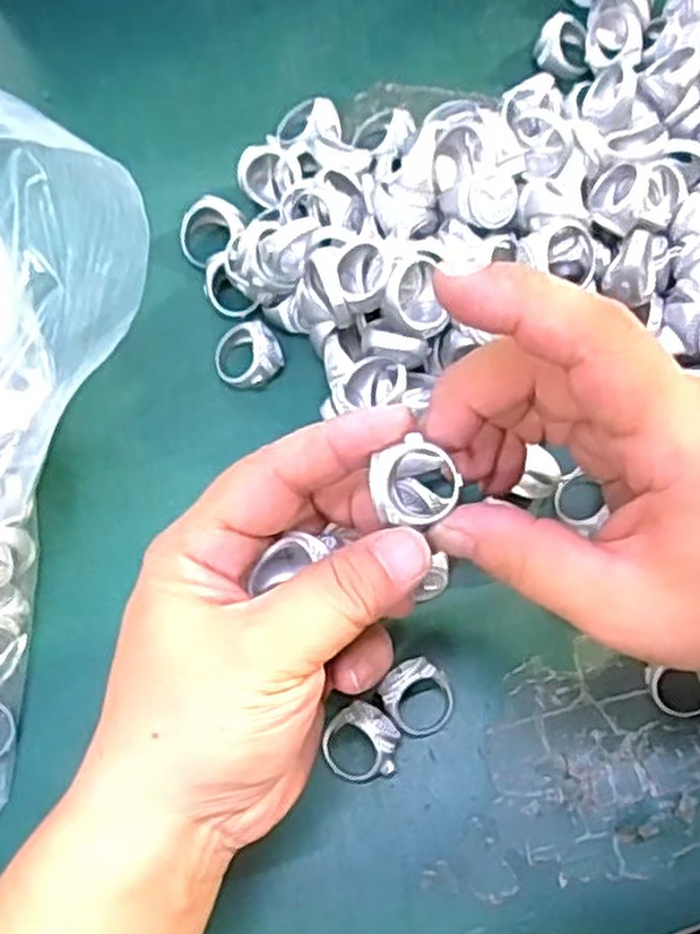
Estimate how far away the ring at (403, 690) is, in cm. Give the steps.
Opposite edges: (396, 665), (440, 731)
Physical span ≈ 2.7 cm
Apparent span = √((440 - 396)² + (731 - 665)²) = 79 px
Focal length ≈ 840 px
Distance = focal length · physical span / apparent span = 840 · 2.7 / 79 = 28.7 cm
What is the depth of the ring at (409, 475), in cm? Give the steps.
Opposite edges: (415, 432), (415, 529)
Physical span ≈ 2.6 cm
Apparent span = 529 - 432 = 97 px
Distance = focal length · physical span / apparent span = 840 · 2.6 / 97 = 22.5 cm
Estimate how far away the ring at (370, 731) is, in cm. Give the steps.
Opposite edges: (359, 699), (359, 784)
Physical span ≈ 2.9 cm
Apparent span = 784 - 699 = 85 px
Distance = focal length · physical span / apparent span = 840 · 2.9 / 85 = 28.7 cm
